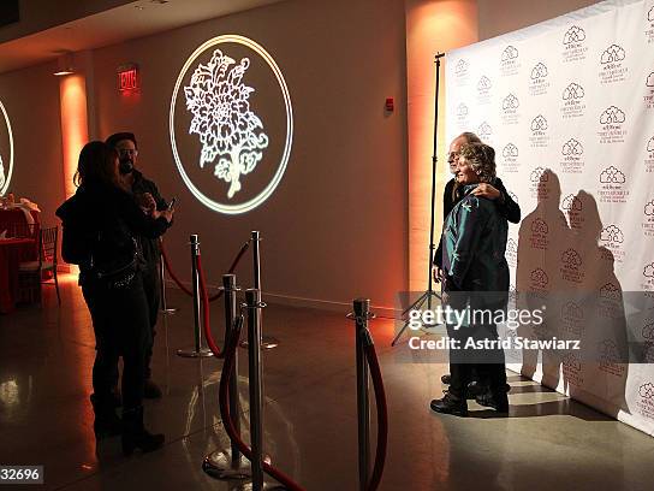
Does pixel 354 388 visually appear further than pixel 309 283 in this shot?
No

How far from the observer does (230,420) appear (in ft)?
9.13

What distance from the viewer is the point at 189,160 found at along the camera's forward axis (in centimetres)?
769

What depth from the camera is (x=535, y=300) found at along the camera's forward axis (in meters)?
4.10

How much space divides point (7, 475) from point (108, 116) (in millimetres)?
6351

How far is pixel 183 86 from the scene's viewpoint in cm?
764

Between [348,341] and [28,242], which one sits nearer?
[348,341]

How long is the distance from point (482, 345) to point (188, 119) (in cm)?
512

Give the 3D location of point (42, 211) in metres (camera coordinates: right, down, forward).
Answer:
(-4.35, -0.52, 10.13)

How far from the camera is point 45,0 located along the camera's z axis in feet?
25.4

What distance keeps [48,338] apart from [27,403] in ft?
5.69

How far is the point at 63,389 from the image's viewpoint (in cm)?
436

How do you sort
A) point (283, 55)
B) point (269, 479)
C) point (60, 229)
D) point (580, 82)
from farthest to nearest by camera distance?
1. point (60, 229)
2. point (283, 55)
3. point (580, 82)
4. point (269, 479)

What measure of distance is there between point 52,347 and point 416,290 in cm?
305

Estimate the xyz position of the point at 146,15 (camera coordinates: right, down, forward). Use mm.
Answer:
(-1918, -2440, 7019)

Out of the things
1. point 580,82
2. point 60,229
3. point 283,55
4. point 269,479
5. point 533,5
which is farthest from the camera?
point 60,229

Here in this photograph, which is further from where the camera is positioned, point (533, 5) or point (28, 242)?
point (28, 242)

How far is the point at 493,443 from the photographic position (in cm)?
333

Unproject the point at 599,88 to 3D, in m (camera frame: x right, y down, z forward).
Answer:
(1.45, -0.84, 3.53)

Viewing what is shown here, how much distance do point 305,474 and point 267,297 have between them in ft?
13.2

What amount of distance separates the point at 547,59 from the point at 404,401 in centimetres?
220

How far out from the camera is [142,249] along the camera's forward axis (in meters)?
3.65

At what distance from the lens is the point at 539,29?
12.9ft
